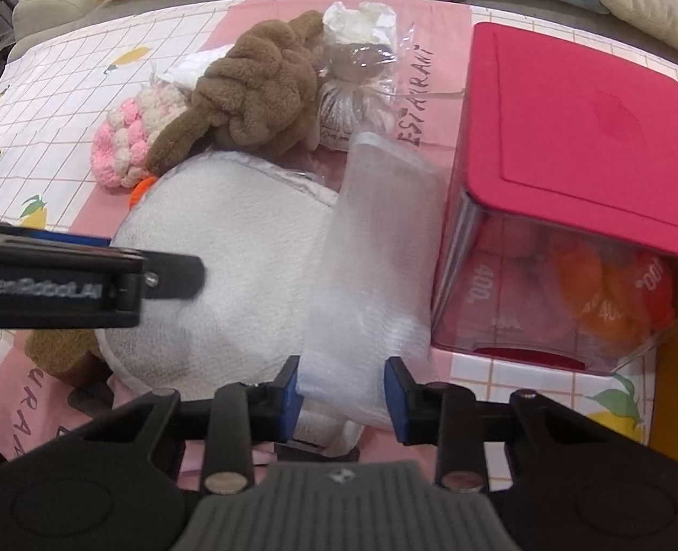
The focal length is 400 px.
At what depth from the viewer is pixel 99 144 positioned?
0.890 ft

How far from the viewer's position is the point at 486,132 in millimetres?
117

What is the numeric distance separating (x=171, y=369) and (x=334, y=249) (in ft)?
0.294

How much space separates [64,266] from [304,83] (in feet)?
0.472

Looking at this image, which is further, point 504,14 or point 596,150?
point 504,14

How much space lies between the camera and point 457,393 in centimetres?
9.2

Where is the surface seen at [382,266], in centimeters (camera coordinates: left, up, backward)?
(-1.9, 0.4, -17.5)

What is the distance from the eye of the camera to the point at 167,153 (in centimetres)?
19.7

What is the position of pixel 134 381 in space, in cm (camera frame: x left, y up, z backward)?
(9.3, -4.8, -16.4)

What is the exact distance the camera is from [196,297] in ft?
0.548

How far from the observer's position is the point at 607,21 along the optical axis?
1.250ft

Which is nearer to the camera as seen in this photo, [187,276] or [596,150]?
[596,150]

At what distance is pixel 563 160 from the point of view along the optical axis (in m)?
0.109

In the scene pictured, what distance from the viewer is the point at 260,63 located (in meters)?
0.170

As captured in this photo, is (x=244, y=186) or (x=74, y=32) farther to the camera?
(x=74, y=32)

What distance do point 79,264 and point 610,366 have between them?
0.241m

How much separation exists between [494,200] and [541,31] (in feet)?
1.270
